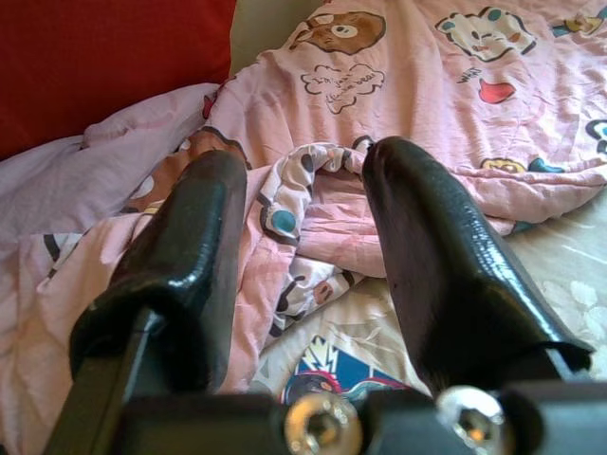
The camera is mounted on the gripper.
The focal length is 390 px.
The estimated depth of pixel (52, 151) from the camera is 0.51 m.
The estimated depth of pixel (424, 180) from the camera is 0.07 m.
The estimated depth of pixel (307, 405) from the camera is 0.05 m.
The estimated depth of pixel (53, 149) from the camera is 0.51 m.
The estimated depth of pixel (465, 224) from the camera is 0.06 m.
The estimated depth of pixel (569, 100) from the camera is 0.61 m.
